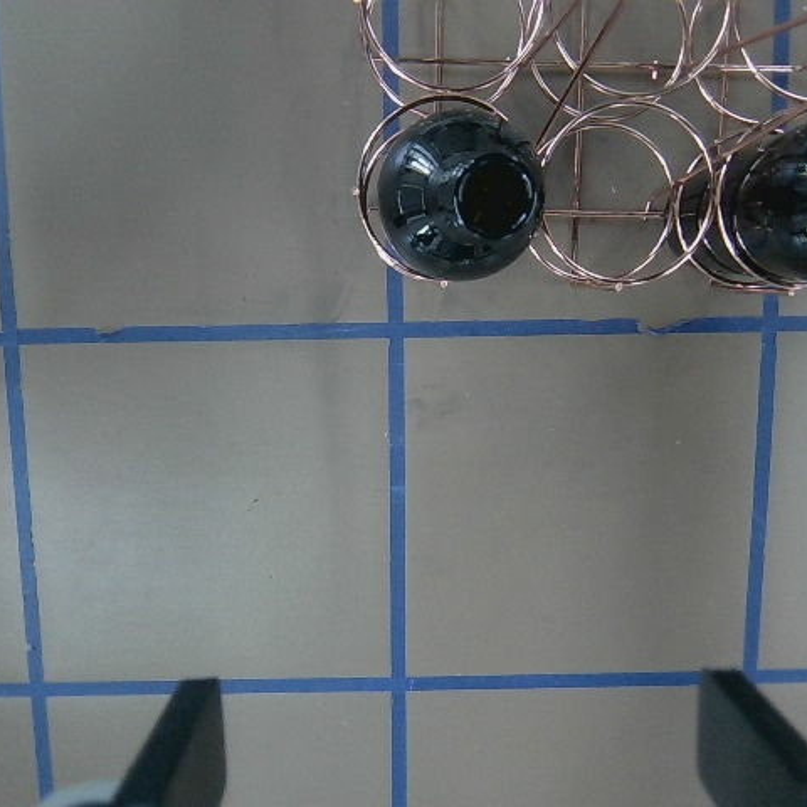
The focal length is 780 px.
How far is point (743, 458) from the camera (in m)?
0.504
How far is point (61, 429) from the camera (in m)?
0.499
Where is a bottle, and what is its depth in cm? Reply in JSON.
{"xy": [458, 175], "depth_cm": 23.6}
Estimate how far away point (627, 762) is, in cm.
53.4
